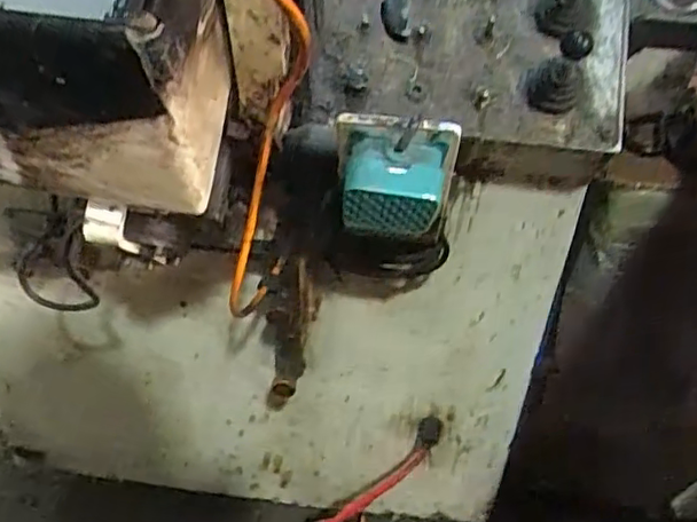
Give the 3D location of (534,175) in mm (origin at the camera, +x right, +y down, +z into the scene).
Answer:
(164, -75, 616)

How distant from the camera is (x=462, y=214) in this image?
2.187ft

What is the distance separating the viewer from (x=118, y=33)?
12.57 inches

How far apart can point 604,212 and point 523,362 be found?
0.18m

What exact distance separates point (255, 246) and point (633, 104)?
636 mm

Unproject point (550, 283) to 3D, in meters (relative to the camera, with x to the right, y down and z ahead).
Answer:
(0.199, 0.022, 0.688)

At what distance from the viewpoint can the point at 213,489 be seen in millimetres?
972

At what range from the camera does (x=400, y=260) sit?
62.8 cm

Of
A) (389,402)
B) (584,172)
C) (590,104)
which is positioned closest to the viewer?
(590,104)

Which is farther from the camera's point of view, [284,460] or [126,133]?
[284,460]

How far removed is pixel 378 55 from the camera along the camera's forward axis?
559 mm

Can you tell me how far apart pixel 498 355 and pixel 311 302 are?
0.21 meters

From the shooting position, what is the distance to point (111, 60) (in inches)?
13.19

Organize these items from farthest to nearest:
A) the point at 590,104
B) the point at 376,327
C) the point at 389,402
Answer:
the point at 389,402, the point at 376,327, the point at 590,104

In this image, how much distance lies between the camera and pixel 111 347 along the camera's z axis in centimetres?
82.4

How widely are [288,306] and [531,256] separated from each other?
24.0 cm

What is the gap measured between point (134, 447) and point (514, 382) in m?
0.51

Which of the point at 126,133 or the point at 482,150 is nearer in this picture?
the point at 126,133

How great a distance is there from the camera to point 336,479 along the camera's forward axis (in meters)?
0.93

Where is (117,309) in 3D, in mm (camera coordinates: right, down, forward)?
(-260, 55, 789)

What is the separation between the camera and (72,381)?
87.6 centimetres

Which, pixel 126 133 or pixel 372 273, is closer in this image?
pixel 126 133

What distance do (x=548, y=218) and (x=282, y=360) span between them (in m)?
0.31
